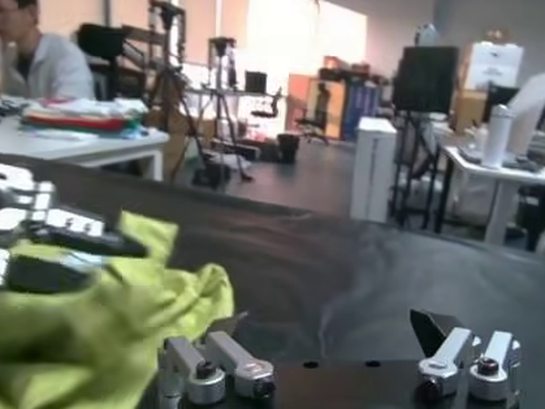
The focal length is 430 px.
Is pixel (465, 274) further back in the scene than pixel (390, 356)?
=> yes
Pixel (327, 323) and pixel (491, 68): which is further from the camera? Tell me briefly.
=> In this photo, of pixel (327, 323) and pixel (491, 68), the more distant one is pixel (491, 68).
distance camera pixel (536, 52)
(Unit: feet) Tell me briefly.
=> Pixel (536, 52) is at a depth of 21 feet.
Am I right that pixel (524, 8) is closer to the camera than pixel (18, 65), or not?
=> no
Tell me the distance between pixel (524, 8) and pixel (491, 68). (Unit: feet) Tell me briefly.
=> Straight-line distance, pixel (524, 8) to pixel (491, 68): 3 feet.
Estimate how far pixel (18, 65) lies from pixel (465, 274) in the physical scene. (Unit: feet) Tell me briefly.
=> The vector from pixel (465, 274) to pixel (18, 65) has a length of 7 feet.
